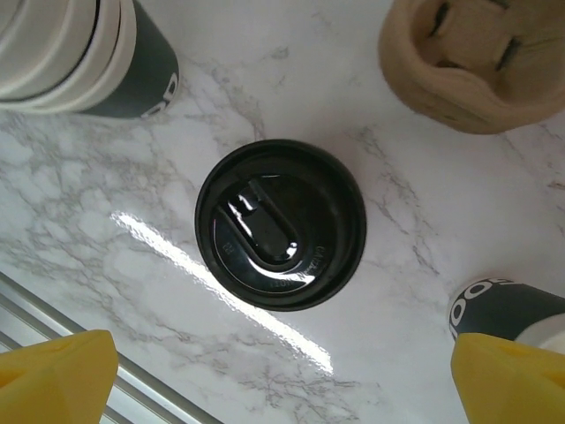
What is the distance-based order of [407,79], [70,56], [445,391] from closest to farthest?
[70,56] < [407,79] < [445,391]

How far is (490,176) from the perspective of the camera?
254 mm

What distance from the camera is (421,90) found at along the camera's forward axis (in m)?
0.18

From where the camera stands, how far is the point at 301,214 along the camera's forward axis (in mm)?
162

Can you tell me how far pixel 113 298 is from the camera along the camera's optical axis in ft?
0.94

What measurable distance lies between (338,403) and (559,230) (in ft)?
0.71

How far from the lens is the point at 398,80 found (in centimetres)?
19.6

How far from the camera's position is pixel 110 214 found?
0.28 m

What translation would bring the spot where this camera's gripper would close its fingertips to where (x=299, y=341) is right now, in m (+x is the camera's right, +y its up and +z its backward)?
(0.013, -0.066, -0.187)

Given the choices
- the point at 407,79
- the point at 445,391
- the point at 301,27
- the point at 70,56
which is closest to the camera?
the point at 70,56

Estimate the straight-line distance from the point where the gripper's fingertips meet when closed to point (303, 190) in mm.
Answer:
82

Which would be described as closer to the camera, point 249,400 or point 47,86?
point 47,86

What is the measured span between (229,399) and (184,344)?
61 mm

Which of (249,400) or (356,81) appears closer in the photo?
(356,81)

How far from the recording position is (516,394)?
70mm

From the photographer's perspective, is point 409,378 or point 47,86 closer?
point 47,86

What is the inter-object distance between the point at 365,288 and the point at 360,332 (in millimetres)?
37

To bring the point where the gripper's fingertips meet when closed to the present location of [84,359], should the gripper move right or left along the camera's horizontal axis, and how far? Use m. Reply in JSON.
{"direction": "left", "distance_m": 0.047}

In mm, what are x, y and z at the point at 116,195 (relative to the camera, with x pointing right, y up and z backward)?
(-132, 15, -276)

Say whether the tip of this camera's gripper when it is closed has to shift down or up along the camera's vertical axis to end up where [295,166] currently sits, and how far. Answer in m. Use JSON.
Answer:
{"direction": "up", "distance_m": 0.058}

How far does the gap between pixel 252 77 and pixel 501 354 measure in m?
0.24

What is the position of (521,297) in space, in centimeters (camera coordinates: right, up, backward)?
(14.2, -4.9, -20.4)

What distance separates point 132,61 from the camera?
174 mm

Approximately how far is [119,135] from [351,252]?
0.21 m

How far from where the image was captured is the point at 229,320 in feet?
0.93

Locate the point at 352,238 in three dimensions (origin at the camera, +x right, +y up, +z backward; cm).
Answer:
(3.4, -1.1, -16.7)
